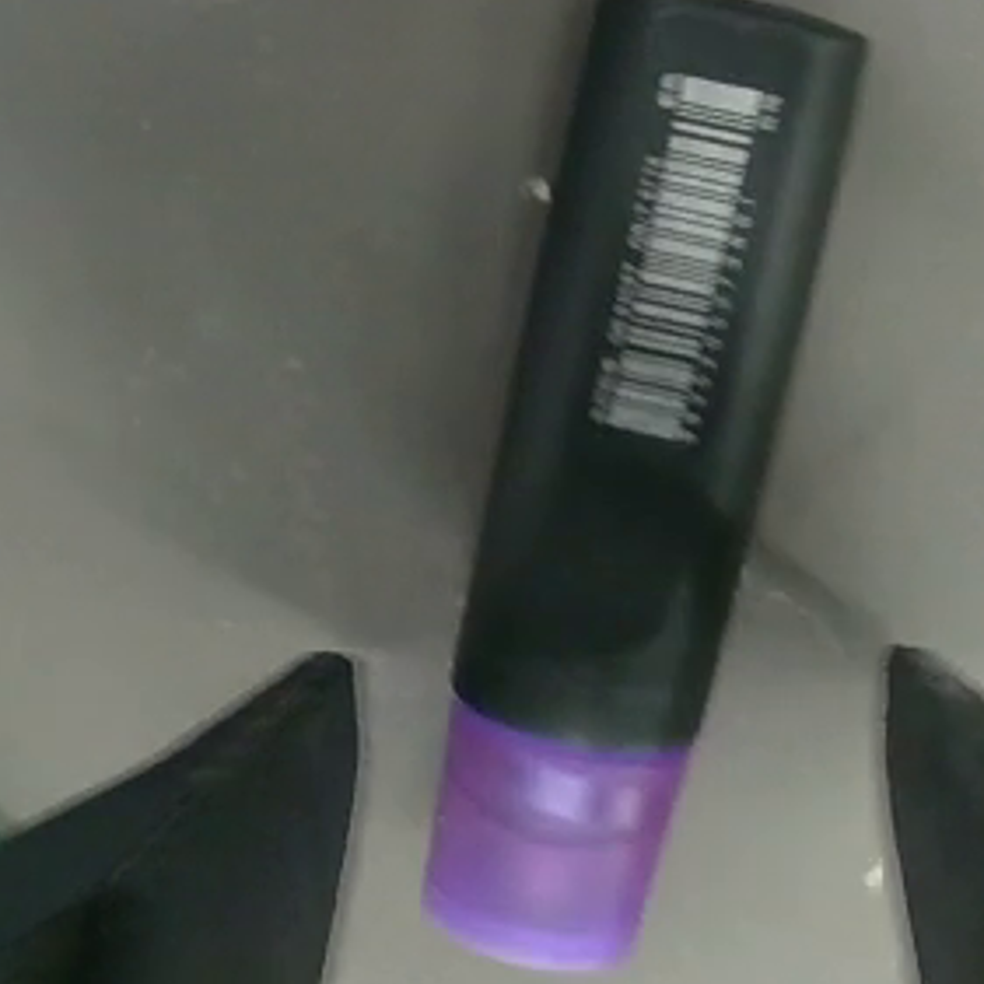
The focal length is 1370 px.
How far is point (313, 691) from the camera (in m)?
0.133
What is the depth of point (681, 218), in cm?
12.0
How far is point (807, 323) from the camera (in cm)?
13.6
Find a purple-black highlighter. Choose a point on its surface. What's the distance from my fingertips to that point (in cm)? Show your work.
Where the fingertips would meet: at (614, 686), depth ≈ 14.9 cm
Purple-black highlighter: at (709, 131), depth ≈ 11.8 cm
Ahead = object depth - fingertip depth = 11.8 - 14.9 = -3.1 cm
Right of the fingertips ≈ 0.8 cm
Down from the fingertips ≈ -5.2 cm
Straight-line distance = sqrt(ahead^2 + right^2 + down^2) = sqrt((-3.1)^2 + 0.8^2 + (-5.2)^2) = 6.1 cm
